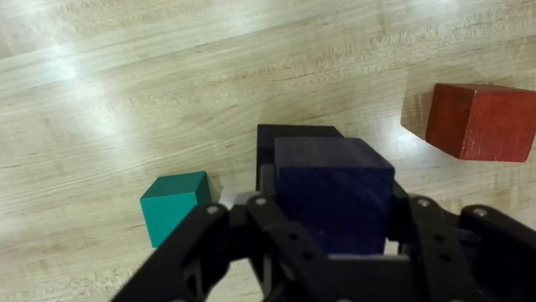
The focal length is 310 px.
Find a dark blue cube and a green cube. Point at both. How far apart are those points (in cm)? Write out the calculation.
Dark blue cube: at (334, 210), depth ~ 13.6 cm
Green cube: at (169, 210), depth ~ 23.8 cm
Gap in the image plane ~ 10.7 cm
Depth gap = 23.8 - 13.6 = 10.2 cm
Distance = sqrt(gap in the image plane**2 + depth gap**2) = sqrt(10.7**2 + 10.2**2) = 14.8 cm
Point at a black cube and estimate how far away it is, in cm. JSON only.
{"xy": [293, 131], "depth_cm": 24.9}
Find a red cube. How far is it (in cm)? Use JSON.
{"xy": [496, 124], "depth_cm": 21.2}
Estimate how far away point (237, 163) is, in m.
0.276
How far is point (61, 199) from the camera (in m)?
0.285
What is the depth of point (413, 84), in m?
0.255
